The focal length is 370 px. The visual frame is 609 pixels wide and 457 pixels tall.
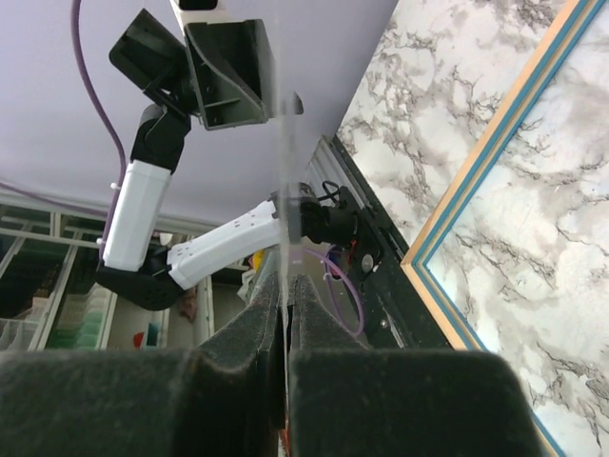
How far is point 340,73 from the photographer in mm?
775

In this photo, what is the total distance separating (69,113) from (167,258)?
1.203 feet

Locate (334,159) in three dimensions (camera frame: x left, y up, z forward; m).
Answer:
(-0.057, 0.147, 0.776)

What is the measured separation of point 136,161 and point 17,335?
2.228 meters

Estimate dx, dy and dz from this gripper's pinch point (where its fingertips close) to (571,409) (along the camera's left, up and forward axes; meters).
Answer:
(-0.223, -0.128, 0.154)

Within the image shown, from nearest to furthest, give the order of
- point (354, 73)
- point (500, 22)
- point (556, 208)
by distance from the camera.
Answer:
point (556, 208), point (500, 22), point (354, 73)

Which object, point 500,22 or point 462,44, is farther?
point 462,44

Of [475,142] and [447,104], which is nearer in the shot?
[475,142]

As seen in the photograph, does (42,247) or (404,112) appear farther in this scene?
(42,247)

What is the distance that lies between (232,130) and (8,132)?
0.418 m

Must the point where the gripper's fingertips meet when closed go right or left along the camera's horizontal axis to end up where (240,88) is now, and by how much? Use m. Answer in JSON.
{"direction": "left", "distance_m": 0.056}

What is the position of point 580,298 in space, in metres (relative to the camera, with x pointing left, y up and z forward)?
(-0.231, -0.057, 0.311)

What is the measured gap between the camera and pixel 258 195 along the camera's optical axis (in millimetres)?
912

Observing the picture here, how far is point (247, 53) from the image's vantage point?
38.2 cm

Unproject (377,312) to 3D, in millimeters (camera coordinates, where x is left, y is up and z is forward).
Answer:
(-104, -122, 555)

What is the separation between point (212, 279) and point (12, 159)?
2.276m

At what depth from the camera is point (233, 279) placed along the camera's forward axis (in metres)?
2.984

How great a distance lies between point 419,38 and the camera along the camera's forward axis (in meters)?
0.585

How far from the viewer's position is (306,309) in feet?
0.325

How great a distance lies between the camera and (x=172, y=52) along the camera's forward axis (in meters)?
0.417

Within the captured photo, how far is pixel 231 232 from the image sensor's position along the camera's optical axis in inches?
22.91

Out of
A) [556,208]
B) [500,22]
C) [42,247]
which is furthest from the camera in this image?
[42,247]

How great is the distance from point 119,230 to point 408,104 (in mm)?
467

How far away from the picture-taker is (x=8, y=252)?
2358mm

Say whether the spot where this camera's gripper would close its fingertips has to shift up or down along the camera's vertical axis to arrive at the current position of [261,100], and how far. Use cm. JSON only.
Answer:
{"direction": "up", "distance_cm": 13.7}

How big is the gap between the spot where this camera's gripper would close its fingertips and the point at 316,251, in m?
0.608

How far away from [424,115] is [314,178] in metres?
0.359
